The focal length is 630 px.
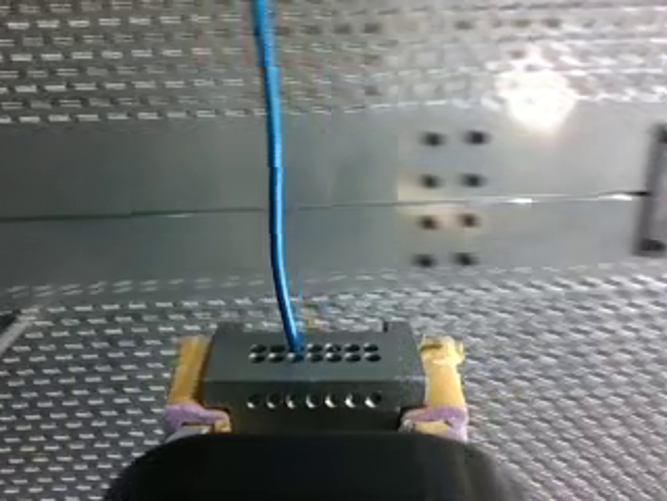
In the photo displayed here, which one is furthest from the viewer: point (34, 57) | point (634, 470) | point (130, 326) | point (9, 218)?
point (634, 470)

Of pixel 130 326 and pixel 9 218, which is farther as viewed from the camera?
pixel 130 326

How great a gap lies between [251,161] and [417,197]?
0.12m

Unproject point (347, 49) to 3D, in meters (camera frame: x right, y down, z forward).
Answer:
(0.009, -0.135, 0.426)

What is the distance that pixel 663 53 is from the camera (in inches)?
17.36

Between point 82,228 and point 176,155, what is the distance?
0.290 ft

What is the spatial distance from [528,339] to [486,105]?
0.608ft

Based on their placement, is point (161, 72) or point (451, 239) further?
point (451, 239)

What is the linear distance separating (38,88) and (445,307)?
330mm

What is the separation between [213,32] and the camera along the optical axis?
417 mm

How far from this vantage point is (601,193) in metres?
0.47

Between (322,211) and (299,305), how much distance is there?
0.08 meters

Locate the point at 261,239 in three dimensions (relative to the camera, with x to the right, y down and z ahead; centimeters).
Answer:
(-5.3, -0.8, 46.1)

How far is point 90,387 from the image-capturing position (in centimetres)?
48.7

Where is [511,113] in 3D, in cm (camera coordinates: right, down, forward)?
(12.4, -9.5, 44.6)

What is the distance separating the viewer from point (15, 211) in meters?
0.44

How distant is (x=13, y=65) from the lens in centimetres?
41.5

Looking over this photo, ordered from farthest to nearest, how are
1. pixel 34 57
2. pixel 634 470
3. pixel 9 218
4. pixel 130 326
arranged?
pixel 634 470, pixel 130 326, pixel 9 218, pixel 34 57

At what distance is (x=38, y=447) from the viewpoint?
49.9 cm

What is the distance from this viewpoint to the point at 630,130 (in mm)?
455

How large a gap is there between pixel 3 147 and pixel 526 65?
0.36 meters

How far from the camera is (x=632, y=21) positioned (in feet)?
1.42
